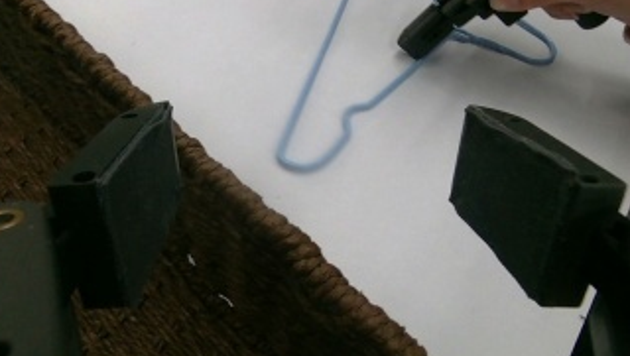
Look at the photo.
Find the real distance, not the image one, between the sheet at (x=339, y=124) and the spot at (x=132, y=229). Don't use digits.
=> twenty-four centimetres
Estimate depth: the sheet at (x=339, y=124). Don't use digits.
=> thirty-one centimetres
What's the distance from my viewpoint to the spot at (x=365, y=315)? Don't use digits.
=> eleven centimetres
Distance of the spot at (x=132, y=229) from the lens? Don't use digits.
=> eight centimetres
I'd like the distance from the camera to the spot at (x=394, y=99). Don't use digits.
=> thirty-three centimetres
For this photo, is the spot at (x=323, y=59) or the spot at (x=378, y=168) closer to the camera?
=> the spot at (x=378, y=168)
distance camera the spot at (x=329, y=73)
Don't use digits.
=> thirty-four centimetres
